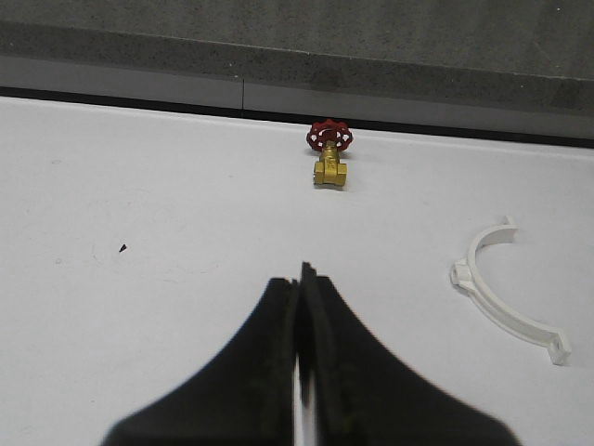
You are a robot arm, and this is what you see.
[request] The spot at (578, 319) vs the spot at (212, 112): is the first one nearer the camera? Reply YES or NO.
[reply] YES
[request] What is the distance between the spot at (26, 52) and the spot at (212, 112), measured point to point in centimetres?
[reply] 21.7 centimetres
[request] Find the depth of the spot at (109, 104). Answer in centimetres.
[reply] 57.3 centimetres
[request] From where this photo was taken, how far away is the spot at (26, 52) in centimetres?
[reply] 52.7 centimetres
